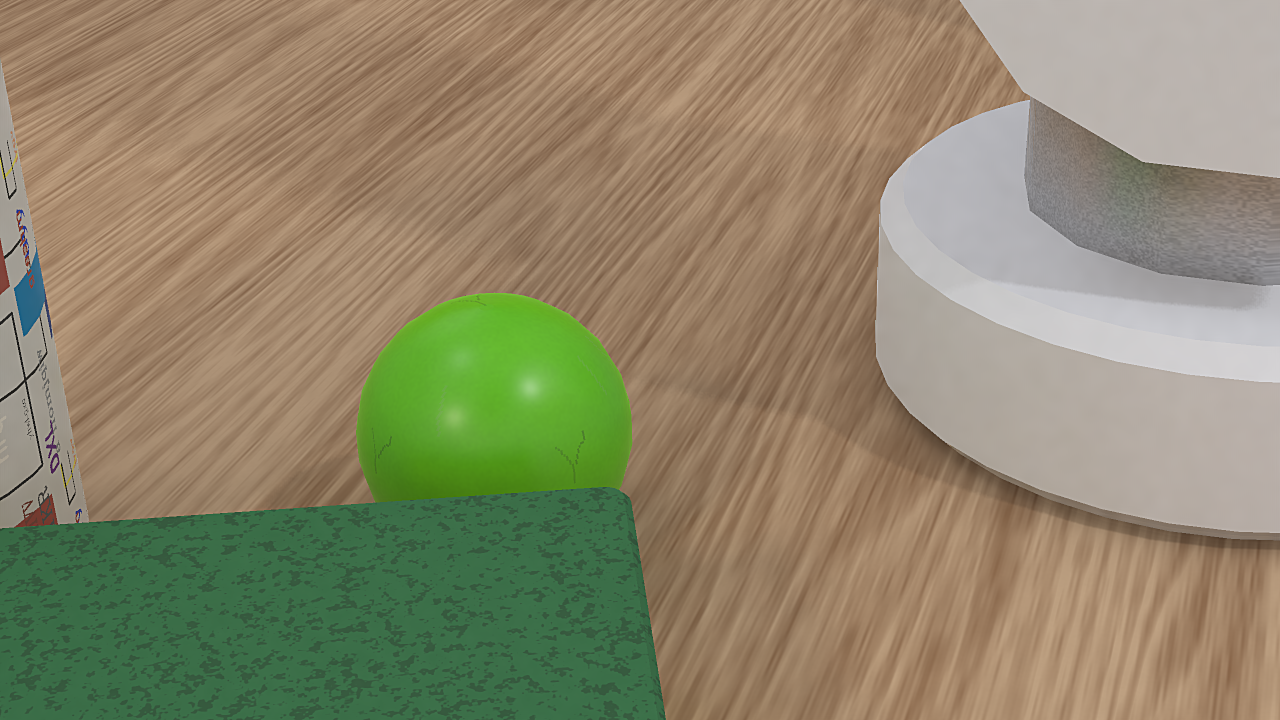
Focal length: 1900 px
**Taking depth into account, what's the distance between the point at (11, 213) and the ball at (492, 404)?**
Looks like 0.073m.

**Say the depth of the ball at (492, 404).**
About 0.277m from the camera.

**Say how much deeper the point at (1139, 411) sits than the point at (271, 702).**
Around 0.077m deeper.

